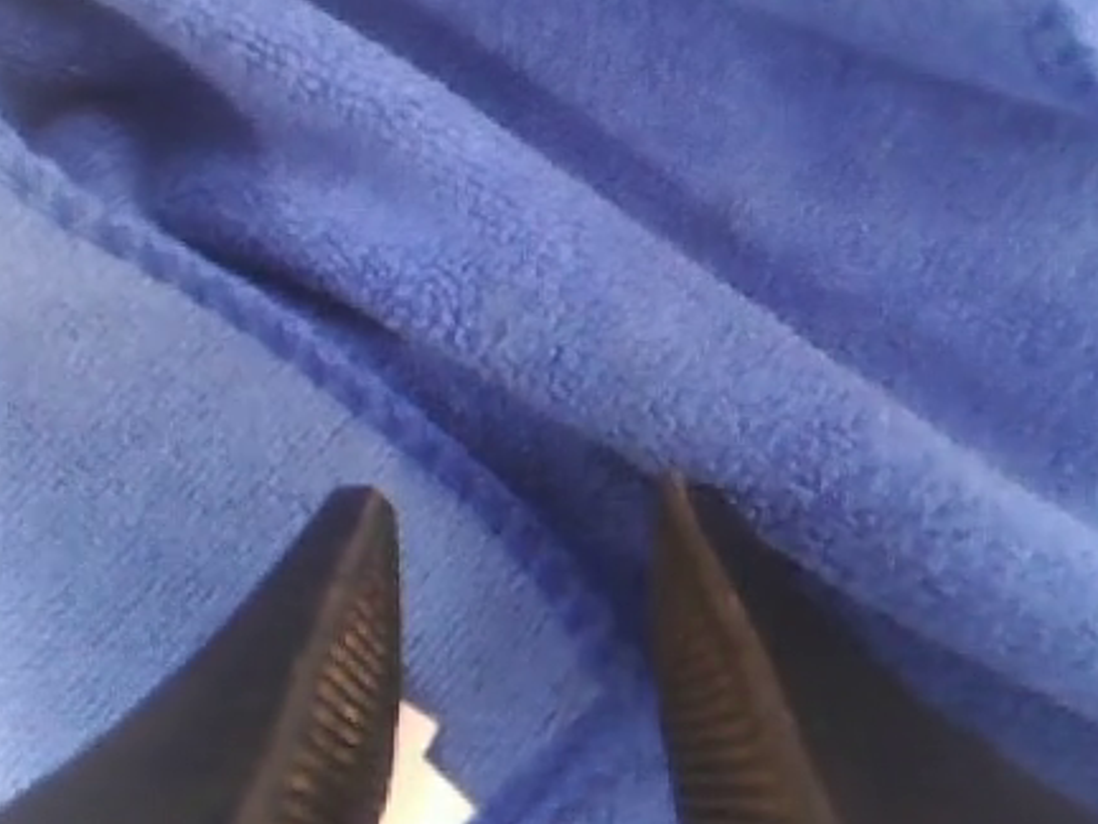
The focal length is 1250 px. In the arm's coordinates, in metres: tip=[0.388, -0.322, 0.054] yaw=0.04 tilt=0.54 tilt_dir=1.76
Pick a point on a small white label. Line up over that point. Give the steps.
Small white label: pixel (415, 810)
Where the gripper would land: (524, 576)
Error right in the picture: about -0.011 m
Error up in the picture: about -0.023 m
Picture right, in the arm's axes = (cos(yaw), sin(yaw)) = (cos(0.04), sin(0.04)) = (0.999, 0.040)
Picture up, in the arm's axes = (-sin(yaw), cos(yaw)) = (-0.040, 0.999)
Move = error right * picture right + error up * picture up = -0.011 * (0.999, 0.040) + (-0.023) * (-0.040, 0.999) = (-0.010, -0.023) m
Goal = tip + move = (0.388, -0.322) + (-0.010, -0.023) = (0.378, -0.345) m
Distance to move = sqrt((-0.010)^2 + (-0.023)^2) = 0.025 m
Lined up already (within 0.02 m)? 0.025 >= 0.02, so no
